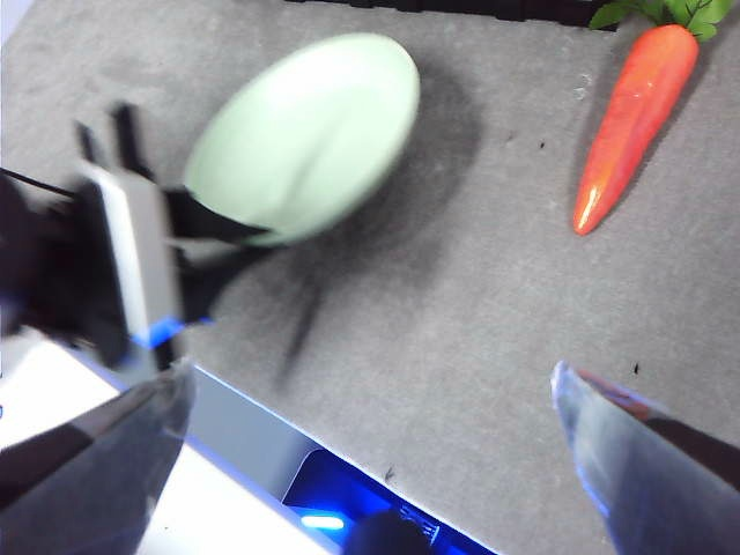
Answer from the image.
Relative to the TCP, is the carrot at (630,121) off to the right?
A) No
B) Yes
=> B)
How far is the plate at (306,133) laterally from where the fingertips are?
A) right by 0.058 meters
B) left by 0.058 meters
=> B)
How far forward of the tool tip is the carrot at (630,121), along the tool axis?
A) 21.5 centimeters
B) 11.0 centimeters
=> A)
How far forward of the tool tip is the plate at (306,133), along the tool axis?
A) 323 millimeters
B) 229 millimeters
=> A)
